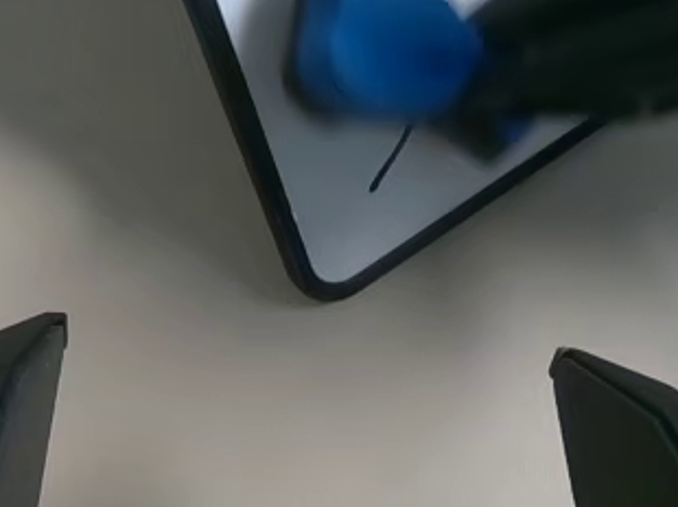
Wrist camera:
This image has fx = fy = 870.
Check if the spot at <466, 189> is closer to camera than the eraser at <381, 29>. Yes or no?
no
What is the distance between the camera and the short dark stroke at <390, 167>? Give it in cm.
approx. 20.4 cm
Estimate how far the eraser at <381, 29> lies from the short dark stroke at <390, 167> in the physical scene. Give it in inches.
approx. 1.3 in
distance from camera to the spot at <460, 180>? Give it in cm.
approx. 22.0 cm
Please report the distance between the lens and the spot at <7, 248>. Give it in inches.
approx. 7.8 in
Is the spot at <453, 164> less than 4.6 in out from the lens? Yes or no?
no
